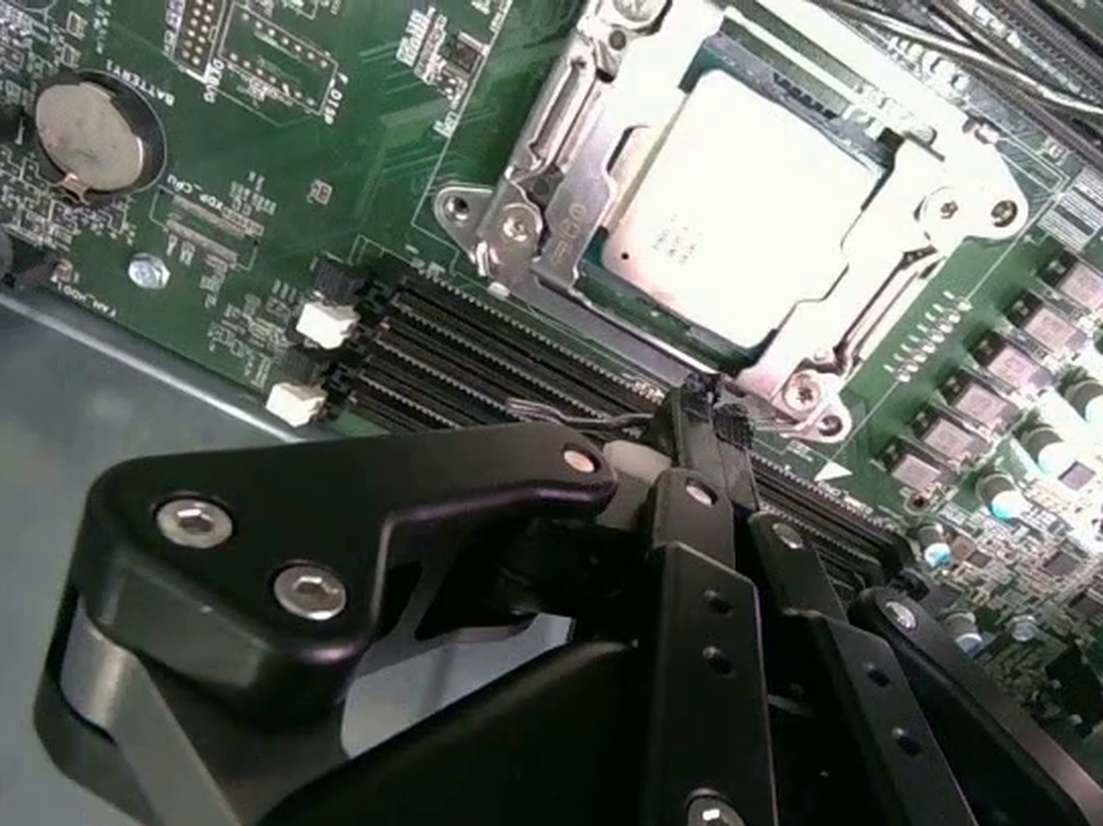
Query: How far back from the lens is the coin battery @ (92, 132)? Roughly is fine. Spell it out.
Result: fifteen centimetres
Query: Does the coin battery @ (92, 132) fit in 6 centimetres of space side to side?
Result: yes
Query: how far apart the coin battery @ (92, 132) and the cpu cover @ (567, 143)
Roughly is fine. Spell it out.
Result: nine centimetres
